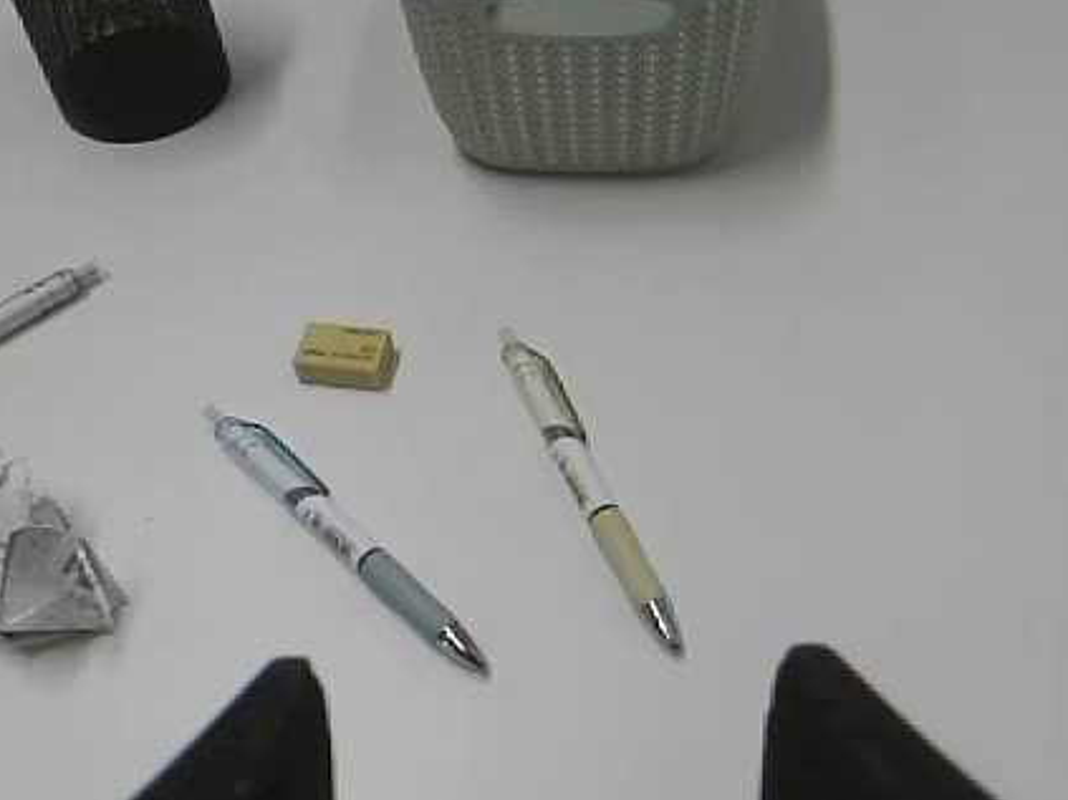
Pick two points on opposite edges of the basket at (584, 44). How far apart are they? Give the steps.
Physical size ≈ 13.4 cm
Edge pixels: (415, 54), (763, 54)
Size in pixels = 763 - 415 = 348 px
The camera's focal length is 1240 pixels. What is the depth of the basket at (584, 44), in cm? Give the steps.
Depth = focal length * physical size / size in pixels = 1240 * 13.4 / 348 = 47.7 cm
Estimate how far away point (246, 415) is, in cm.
44.4
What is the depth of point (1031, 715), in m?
0.360
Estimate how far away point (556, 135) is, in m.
0.489
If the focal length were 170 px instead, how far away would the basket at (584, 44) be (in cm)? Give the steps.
Depth = focal length * physical size / size in pixels = 170 * 13.4 / 348 = 6.5 cm
